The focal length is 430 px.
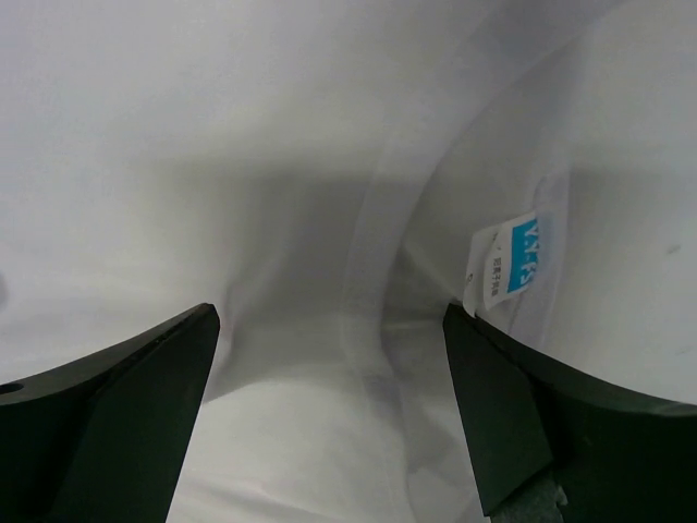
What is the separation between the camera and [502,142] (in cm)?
11.4

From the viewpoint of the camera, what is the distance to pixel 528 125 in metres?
0.111

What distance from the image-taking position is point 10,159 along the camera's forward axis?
0.140m

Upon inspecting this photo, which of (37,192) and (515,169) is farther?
(37,192)

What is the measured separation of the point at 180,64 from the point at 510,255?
0.360 feet

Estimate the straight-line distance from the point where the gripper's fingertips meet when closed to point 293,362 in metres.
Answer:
0.028

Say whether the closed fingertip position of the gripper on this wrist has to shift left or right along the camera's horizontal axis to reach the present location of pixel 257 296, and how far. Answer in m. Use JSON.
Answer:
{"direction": "left", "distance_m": 0.027}

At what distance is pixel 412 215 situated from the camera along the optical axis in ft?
0.420

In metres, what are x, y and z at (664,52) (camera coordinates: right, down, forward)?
(0.073, -0.050, 0.098)

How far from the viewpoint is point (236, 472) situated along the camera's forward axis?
0.198 metres

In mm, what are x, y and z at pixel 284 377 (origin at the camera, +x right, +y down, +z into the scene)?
(-25, 43, 167)

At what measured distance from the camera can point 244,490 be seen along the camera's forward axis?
20.3 centimetres

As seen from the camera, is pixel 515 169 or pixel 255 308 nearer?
pixel 515 169

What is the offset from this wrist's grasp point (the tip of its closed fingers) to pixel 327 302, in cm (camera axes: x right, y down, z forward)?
(-0.1, -0.5, 0.1)

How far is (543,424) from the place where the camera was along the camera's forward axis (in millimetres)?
77

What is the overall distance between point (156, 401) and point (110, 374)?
0.068ft

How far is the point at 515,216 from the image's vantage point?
12.4cm

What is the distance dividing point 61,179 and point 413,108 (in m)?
0.118

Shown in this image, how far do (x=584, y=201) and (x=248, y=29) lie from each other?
0.102 meters

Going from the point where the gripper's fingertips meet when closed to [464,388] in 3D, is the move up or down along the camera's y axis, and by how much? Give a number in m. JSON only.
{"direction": "down", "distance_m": 0.020}

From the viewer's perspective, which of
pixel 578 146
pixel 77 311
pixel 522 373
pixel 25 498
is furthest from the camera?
pixel 77 311

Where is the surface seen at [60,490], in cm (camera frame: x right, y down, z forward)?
(-4.8, 3.7, 7.0)

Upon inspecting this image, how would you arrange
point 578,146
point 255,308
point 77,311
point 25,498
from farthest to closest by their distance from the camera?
point 77,311, point 255,308, point 578,146, point 25,498

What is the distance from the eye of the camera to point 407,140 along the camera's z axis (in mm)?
117

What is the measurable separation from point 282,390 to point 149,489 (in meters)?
0.073

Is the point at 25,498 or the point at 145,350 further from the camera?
the point at 145,350

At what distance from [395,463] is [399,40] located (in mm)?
157
